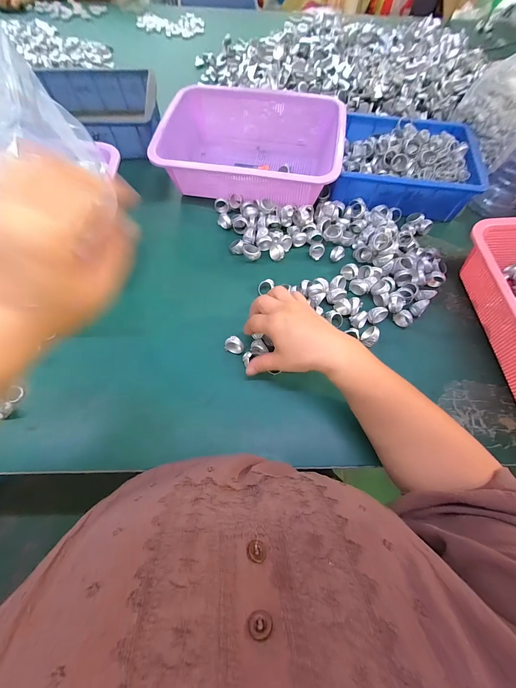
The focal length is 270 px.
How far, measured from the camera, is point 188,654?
5.27 inches

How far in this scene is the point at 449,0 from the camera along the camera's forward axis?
1.65 meters

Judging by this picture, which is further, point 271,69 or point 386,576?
point 271,69

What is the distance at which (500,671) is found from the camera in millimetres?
133

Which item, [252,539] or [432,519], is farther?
[432,519]

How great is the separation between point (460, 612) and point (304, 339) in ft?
0.70

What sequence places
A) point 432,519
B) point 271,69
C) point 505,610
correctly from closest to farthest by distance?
point 505,610 < point 432,519 < point 271,69

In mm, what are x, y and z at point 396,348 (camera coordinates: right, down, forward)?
(204, 7, 402)

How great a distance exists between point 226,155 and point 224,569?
63.1 centimetres

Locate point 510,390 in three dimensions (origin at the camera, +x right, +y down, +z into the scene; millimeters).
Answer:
(330, 61, 358)

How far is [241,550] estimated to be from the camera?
0.18 m

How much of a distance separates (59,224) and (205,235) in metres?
0.33

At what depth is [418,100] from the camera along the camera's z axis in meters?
0.54

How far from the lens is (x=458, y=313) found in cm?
41.6

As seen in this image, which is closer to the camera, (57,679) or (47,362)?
(57,679)

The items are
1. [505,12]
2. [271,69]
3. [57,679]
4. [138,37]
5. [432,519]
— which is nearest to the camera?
[57,679]

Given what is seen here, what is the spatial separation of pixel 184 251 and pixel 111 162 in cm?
16.2

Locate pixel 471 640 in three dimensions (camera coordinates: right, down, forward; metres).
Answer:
(0.112, 0.156, 0.144)

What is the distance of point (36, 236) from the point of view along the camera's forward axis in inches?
5.69

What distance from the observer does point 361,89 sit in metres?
0.55

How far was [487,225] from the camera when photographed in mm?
374

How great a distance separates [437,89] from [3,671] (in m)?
0.91

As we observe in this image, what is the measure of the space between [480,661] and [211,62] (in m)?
1.01
